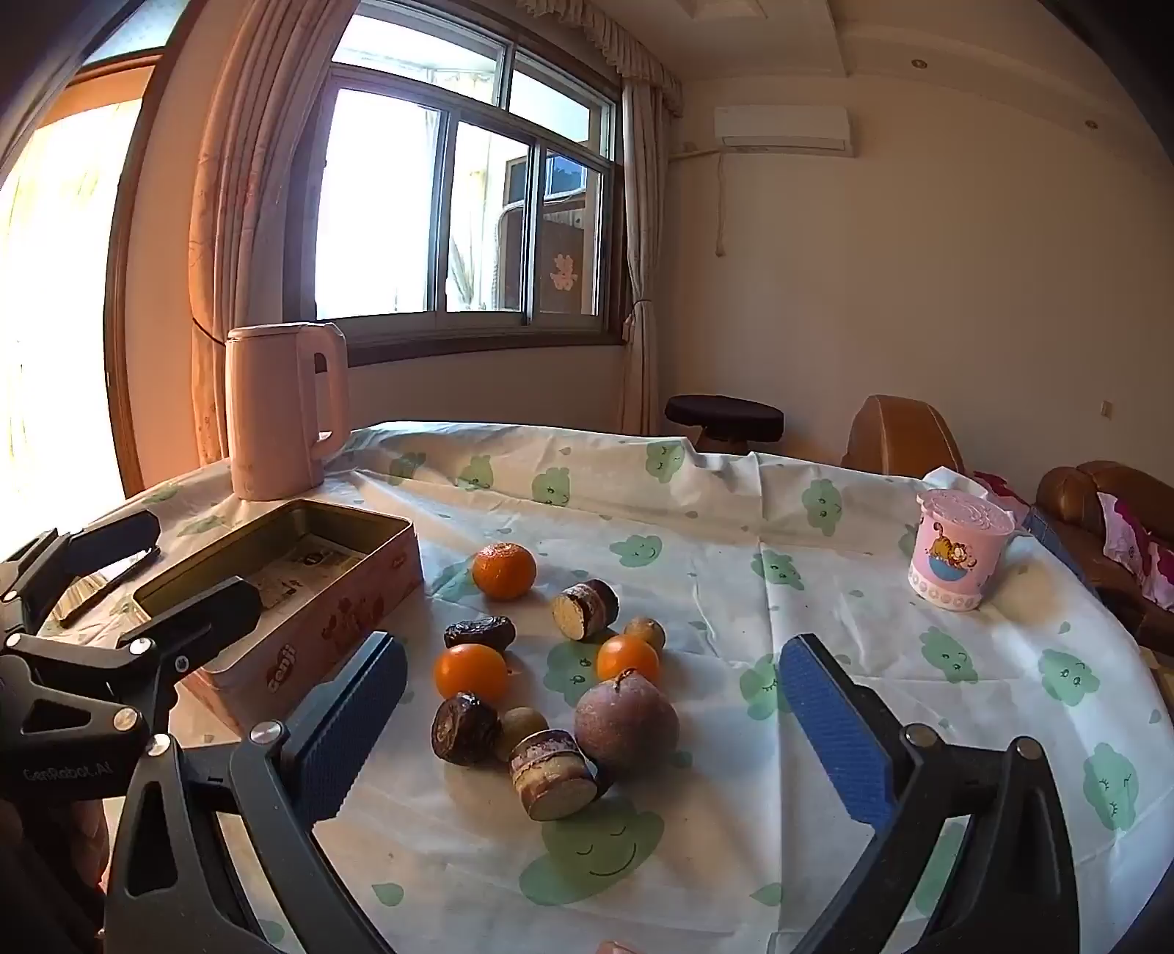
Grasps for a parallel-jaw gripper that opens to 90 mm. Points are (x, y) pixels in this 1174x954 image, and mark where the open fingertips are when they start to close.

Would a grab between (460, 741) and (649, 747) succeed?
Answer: No

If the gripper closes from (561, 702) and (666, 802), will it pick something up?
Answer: Yes

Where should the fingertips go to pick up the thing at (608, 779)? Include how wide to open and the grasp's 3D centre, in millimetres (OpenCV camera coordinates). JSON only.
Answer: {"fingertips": [[496, 752], [688, 746]], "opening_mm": 87, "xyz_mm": [1, 110, 180]}

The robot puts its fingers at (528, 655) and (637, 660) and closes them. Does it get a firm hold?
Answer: No

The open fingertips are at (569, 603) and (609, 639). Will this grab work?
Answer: Yes

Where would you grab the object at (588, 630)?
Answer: [[536, 615], [632, 619]]

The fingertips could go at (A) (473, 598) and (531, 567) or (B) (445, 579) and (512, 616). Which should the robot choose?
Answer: A

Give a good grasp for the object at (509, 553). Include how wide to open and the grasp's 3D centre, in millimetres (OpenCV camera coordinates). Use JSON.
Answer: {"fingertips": [[458, 584], [550, 579]], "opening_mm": 68, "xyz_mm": [-64, 56, 320]}

